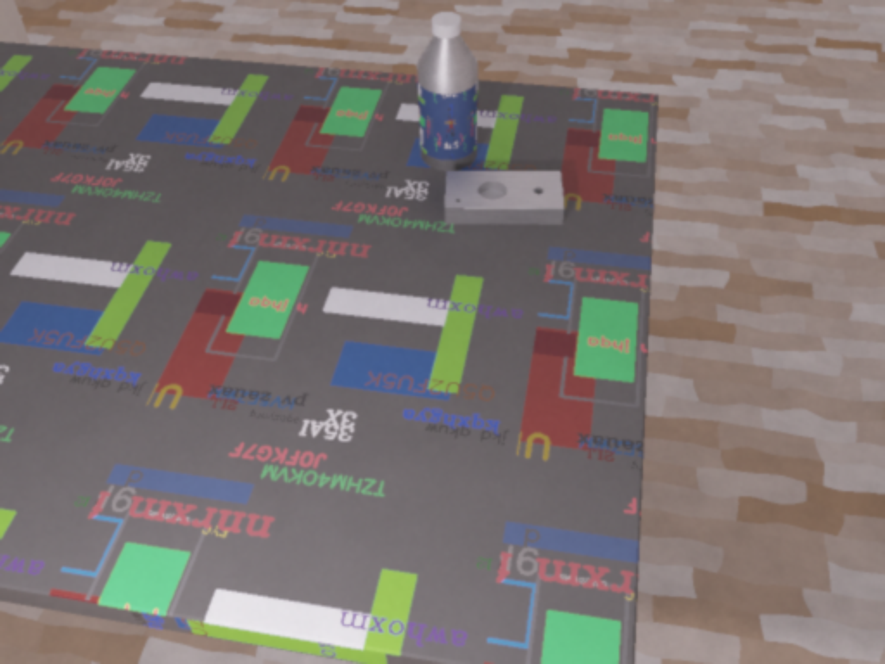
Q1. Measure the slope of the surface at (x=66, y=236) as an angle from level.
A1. about 0 degrees

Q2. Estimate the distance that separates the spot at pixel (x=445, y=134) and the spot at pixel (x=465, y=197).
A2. about 8.5 cm

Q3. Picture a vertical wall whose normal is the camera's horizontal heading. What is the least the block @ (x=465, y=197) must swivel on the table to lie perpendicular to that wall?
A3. about 87 degrees

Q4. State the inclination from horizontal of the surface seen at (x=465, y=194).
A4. about 1 degree

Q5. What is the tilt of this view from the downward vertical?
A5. about 43 degrees

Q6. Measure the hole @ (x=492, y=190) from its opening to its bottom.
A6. about 1.1 cm

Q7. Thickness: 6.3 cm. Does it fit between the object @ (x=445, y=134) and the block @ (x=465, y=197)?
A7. no

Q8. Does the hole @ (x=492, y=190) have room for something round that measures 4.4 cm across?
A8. no

